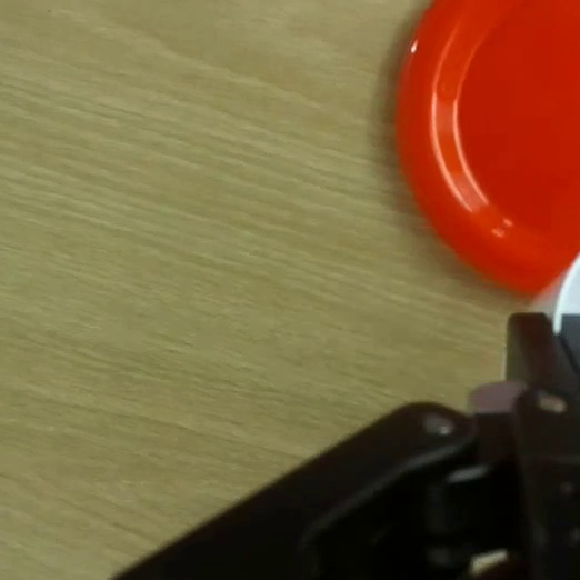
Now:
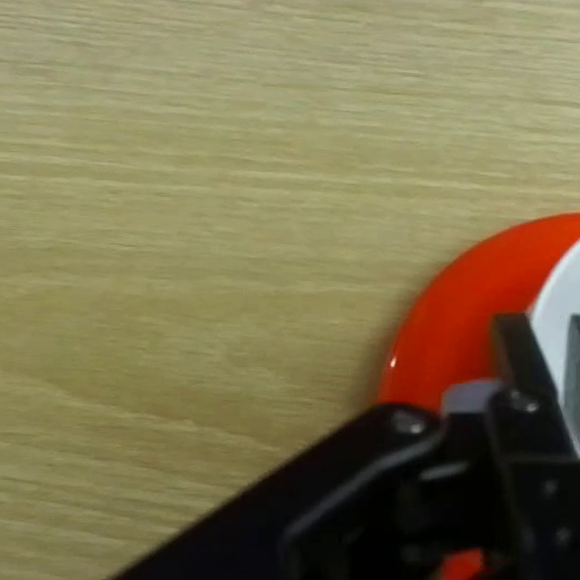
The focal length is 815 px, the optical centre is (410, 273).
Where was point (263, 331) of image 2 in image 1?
[321, 5]
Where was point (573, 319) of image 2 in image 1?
moved
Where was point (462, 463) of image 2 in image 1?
on the gripper
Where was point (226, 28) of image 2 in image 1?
out of view
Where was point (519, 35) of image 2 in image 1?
out of view
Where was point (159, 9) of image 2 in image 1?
out of view
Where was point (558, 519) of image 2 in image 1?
on the gripper
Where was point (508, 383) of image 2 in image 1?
on the gripper
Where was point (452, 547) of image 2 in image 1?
on the gripper
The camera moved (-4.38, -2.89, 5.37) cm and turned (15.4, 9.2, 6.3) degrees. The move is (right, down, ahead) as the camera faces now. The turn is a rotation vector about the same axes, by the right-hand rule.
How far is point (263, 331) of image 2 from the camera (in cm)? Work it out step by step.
Match in image 1: (321, 5)
Lens distortion: small
With the camera's turn undone = (321, 5) rotated by (-15.4, -9.2, -6.3) degrees = (175, 247)
Disparity in x = 175 - 263 = -88 px
Pixels from centre = 175 - 410 = -235 px
Depth = (focal length · move right - pixels from centre · move ahead) / disparity = (815 · (-4.38) - (-235) · 5.37) / (-88) = (-3569.7 - (-1261.95)) / (-88) = -2307.75 / (-88) = 26.2 cm
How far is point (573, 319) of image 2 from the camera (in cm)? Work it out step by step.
Match in image 1: it moved, so can't triangulate
Depth ≈ 16.9 cm
